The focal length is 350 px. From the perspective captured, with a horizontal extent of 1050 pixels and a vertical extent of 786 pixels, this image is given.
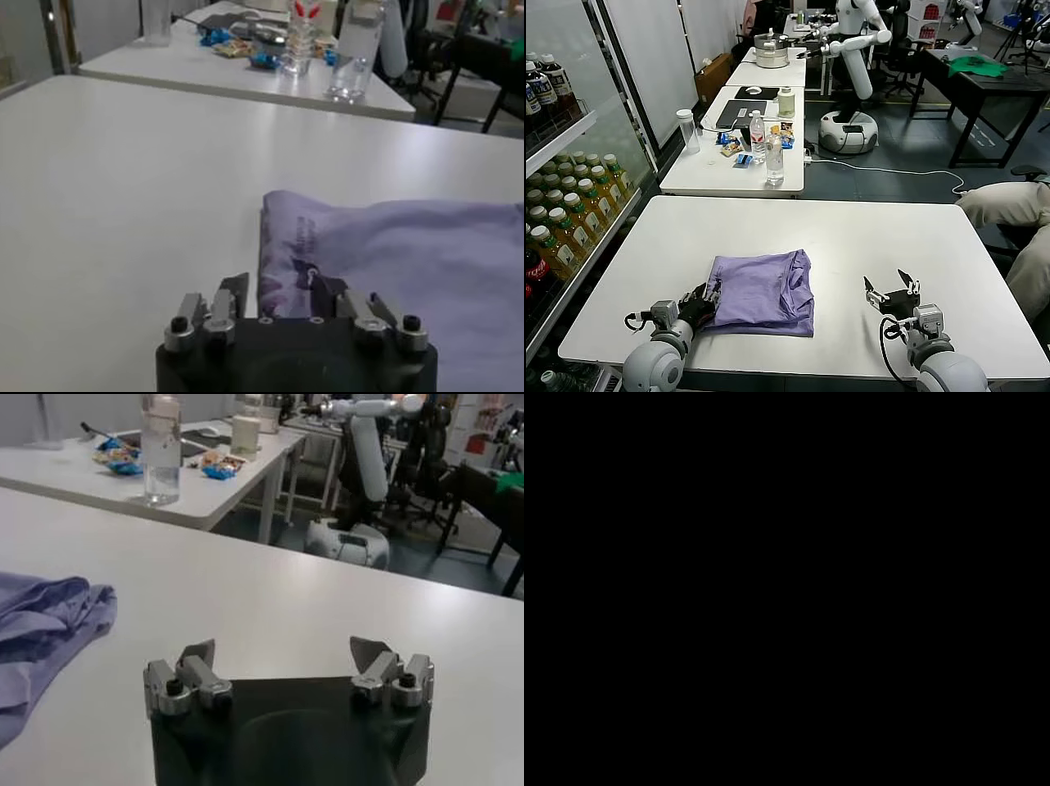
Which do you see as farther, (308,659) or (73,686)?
(308,659)

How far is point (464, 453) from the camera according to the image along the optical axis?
4.214m

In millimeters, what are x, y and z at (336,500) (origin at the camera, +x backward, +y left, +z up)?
(-3608, -776, 919)

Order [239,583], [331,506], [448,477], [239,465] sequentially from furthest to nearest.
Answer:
[331,506] > [448,477] > [239,465] > [239,583]

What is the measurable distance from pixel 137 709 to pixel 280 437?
2.043 metres

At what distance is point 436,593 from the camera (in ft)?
1.750

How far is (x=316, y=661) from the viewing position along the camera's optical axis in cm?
36.5

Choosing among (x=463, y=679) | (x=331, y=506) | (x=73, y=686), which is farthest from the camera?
(x=331, y=506)

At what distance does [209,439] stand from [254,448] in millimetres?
333

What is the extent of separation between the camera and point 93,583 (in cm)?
44.1

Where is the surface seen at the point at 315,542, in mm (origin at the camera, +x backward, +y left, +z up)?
(-2265, -347, 305)

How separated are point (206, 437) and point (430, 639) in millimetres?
1405

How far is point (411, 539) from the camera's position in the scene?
322.4 centimetres

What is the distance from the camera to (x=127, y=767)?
0.247 meters

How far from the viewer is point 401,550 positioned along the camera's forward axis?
295.7 cm

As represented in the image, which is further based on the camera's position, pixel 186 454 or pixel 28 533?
pixel 186 454

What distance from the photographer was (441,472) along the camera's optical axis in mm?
3192

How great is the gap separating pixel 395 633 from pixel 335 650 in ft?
0.313

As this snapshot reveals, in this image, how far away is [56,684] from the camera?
0.304 m

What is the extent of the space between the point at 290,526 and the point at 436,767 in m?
2.924

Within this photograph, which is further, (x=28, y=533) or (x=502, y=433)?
(x=502, y=433)

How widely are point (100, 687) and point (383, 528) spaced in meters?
3.379

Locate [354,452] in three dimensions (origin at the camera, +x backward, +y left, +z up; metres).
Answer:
(-2.111, -0.566, 0.839)
